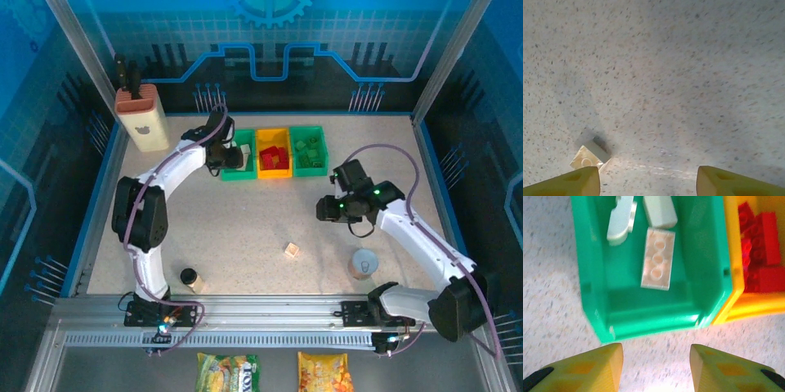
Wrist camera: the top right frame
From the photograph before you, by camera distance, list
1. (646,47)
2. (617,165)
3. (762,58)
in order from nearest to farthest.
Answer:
(762,58)
(646,47)
(617,165)

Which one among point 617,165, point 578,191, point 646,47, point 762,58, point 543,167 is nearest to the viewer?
point 578,191

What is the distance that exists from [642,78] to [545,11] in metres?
0.142

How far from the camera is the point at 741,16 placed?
205 mm

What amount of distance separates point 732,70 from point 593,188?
0.566 feet

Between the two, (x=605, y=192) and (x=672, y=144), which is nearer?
(x=672, y=144)

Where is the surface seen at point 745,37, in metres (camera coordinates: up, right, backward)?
(0.056, 0.084, -0.207)

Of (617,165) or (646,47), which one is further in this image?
(617,165)

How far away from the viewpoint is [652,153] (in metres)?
0.240

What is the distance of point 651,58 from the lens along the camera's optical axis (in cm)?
22.9

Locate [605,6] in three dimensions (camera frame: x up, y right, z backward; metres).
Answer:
(0.099, -0.052, -0.234)

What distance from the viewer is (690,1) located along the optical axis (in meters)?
0.214

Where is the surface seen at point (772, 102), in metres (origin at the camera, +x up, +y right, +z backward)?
(-0.004, 0.109, -0.208)

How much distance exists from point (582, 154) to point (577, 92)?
0.071 m

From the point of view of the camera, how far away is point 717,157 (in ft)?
0.737

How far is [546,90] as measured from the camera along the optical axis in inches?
10.33

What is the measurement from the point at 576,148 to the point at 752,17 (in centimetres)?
23.4

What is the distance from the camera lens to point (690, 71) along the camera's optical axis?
0.727ft

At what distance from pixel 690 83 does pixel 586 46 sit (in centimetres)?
12.2

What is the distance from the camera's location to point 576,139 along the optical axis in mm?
260

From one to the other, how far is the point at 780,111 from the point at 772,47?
59 millimetres

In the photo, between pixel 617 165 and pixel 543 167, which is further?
pixel 543 167

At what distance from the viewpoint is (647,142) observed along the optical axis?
240mm
